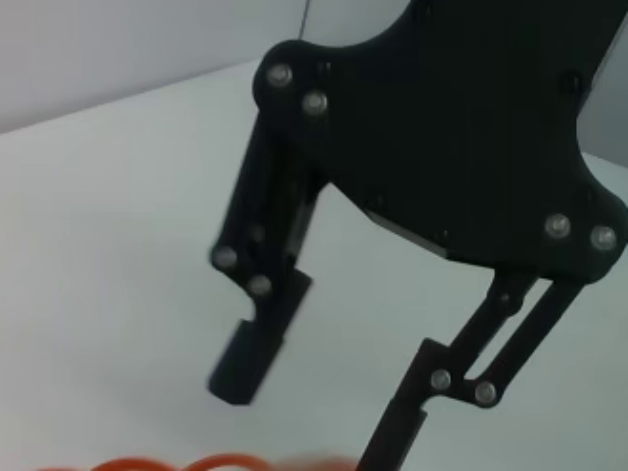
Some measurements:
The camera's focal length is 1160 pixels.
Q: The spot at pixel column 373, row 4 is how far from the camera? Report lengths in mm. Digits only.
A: 864
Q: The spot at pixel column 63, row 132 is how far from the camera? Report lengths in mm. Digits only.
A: 638
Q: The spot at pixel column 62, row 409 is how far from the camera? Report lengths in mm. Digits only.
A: 410
